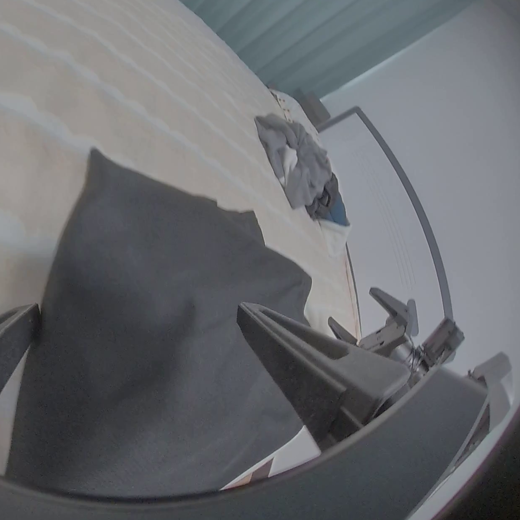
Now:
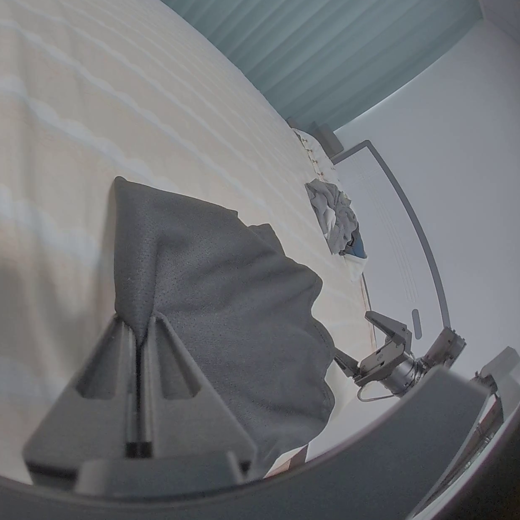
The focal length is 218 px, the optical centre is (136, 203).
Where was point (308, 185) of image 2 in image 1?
[259, 120]
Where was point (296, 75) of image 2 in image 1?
[274, 33]
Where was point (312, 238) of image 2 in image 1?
[238, 164]
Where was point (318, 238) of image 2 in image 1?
[260, 174]
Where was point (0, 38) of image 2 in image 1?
out of view
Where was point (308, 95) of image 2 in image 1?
[290, 56]
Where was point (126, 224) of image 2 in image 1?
moved
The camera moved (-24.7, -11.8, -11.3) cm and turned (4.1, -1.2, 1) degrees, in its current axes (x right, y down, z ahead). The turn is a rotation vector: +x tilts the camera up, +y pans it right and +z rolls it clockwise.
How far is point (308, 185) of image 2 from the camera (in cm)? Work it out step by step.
Match in image 1: (259, 120)
Lens distortion: too large to triangulate
Estimated depth ~ 58.6 cm
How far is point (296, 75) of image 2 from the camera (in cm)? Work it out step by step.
Match in image 1: (274, 33)
Lens distortion: too large to triangulate
Estimated depth ~ 119.3 cm
